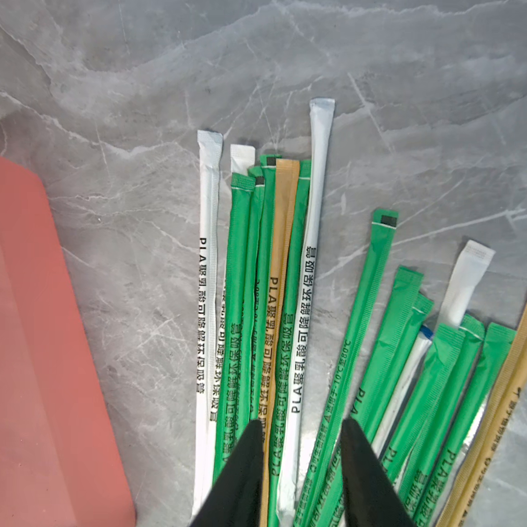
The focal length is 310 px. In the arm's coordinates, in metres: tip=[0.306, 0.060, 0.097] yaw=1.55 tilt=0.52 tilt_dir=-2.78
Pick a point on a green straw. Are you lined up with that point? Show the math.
Green straw: pixel (382, 218)
Going straight down, the gripper lands at: (335, 359)
Error right in the image ≈ 0.026 m
Error up in the image ≈ 0.076 m
Image right, in the arm's axes = (cos(yaw), sin(yaw)) = (cos(1.55), sin(1.55)) = (0.021, 1.000)
Image up, in the arm's axes = (-sin(yaw), cos(yaw)) = (-1.000, 0.021)
Move = error right * image right + error up * image up = 0.026 * (0.021, 1.000) + 0.076 * (-1.000, 0.021) = (-0.075, 0.028) m
Target = tip + move = (0.306, 0.060) + (-0.075, 0.028) = (0.231, 0.088) m
Length of the move = sqrt((-0.075)^2 + 0.028^2) = 0.080 m
Lined up (within 0.02 m)? 0.080 >= 0.02, so no
